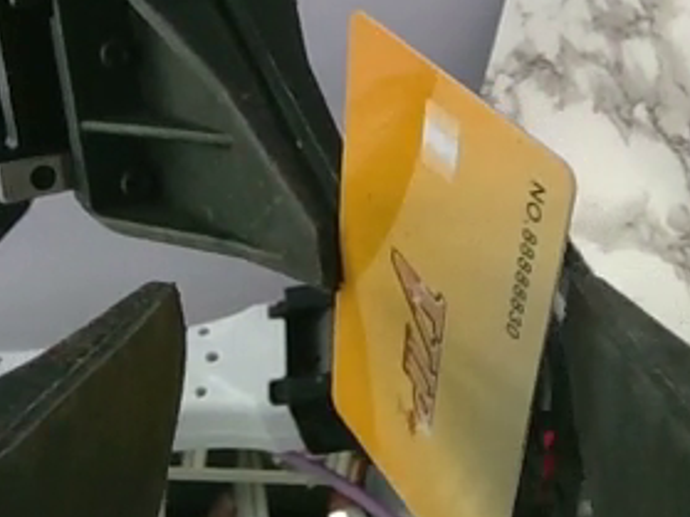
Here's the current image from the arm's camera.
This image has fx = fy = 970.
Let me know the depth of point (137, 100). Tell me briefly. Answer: 21.9 cm or so.
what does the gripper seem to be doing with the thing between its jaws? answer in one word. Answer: holding
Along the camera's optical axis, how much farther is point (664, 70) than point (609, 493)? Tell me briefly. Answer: Roughly 34.0 cm farther from the camera.
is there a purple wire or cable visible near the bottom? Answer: yes, there's a purple cable near the bottom.
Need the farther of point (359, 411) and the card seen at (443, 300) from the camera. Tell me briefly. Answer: Point (359, 411) is deeper.
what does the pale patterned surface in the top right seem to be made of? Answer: it looks like marble or a marble-patterned material.
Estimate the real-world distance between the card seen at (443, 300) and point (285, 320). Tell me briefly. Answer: That's roughly 35.7 cm.
